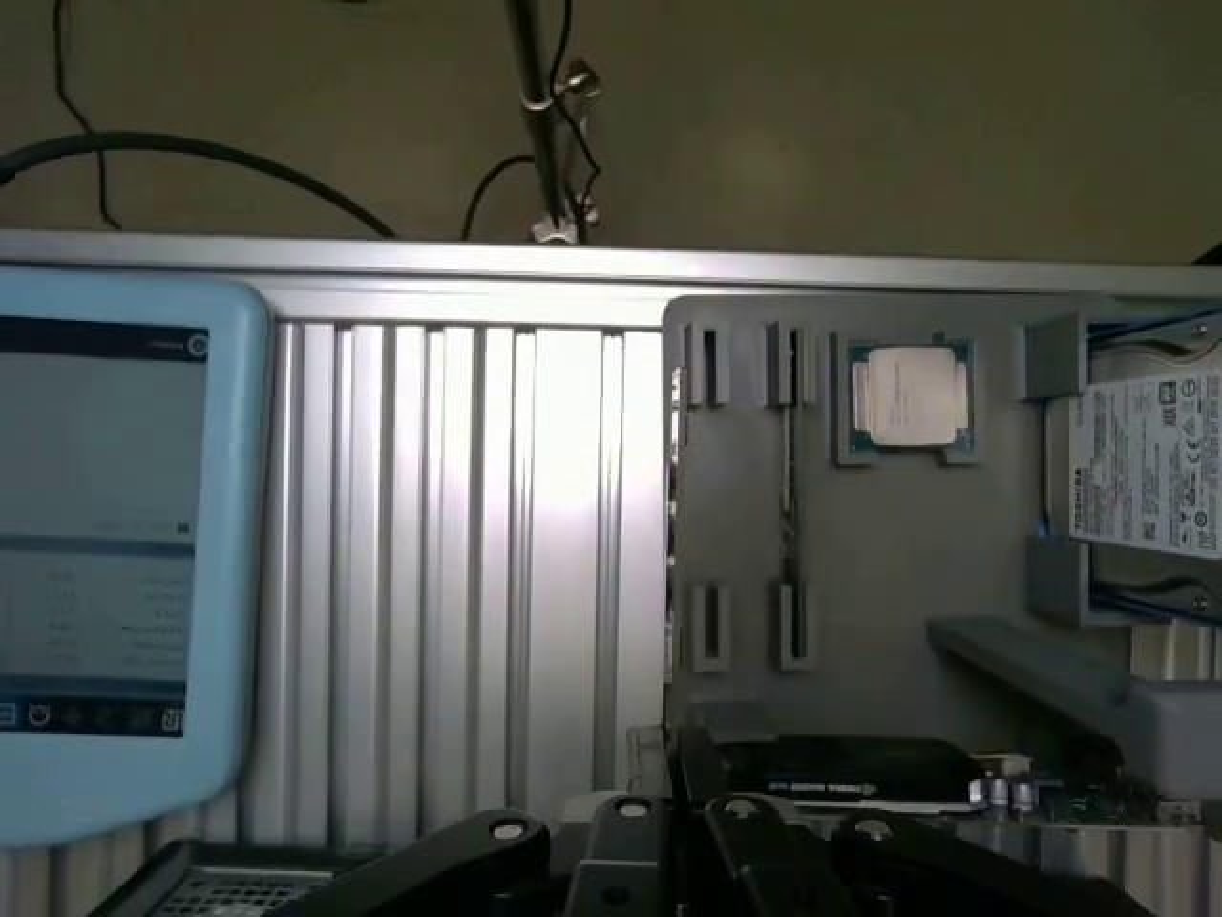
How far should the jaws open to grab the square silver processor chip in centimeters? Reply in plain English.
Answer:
Around 4.9cm, I'd say.
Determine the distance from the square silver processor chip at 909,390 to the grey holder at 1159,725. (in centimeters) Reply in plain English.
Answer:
Close to 15.8cm.
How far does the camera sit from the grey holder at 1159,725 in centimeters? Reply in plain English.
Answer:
19.9cm from the camera.
